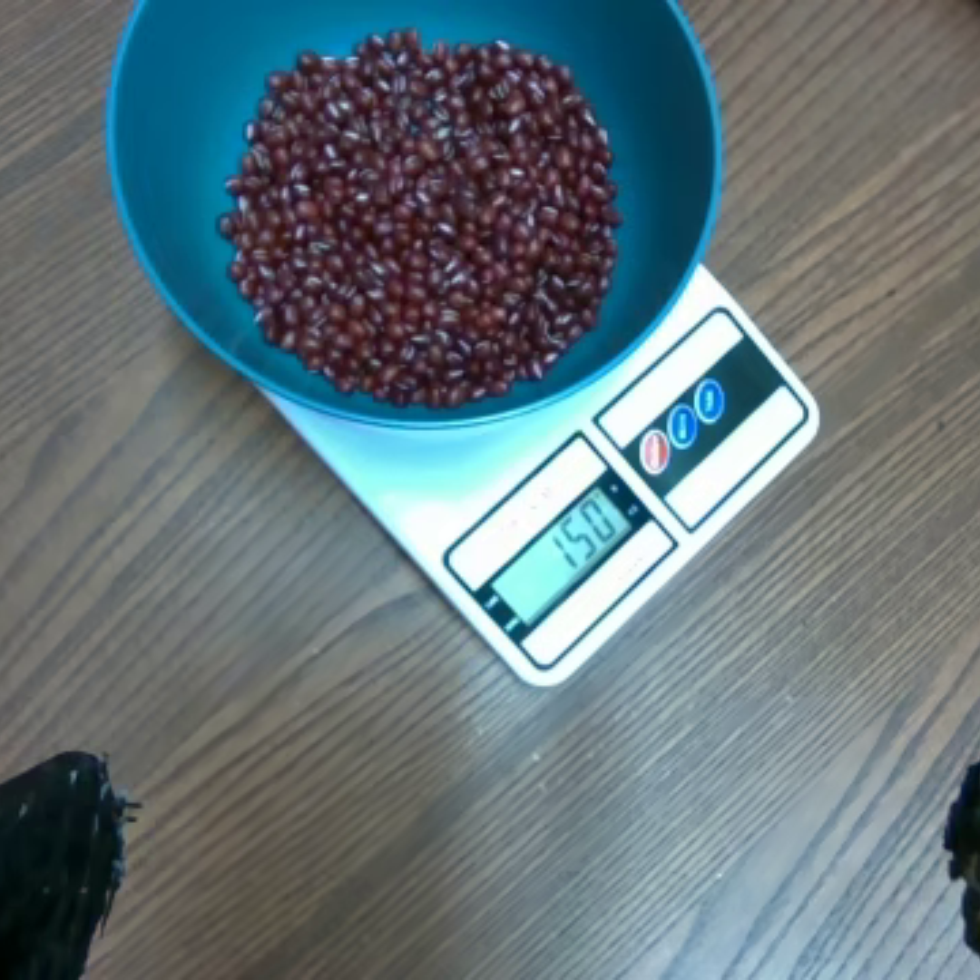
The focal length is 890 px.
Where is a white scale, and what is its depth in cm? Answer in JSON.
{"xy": [551, 507], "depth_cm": 31.2}
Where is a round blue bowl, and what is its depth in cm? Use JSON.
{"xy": [205, 44], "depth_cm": 26.1}
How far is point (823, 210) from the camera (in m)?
0.366
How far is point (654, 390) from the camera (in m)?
0.323
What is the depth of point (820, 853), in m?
0.327
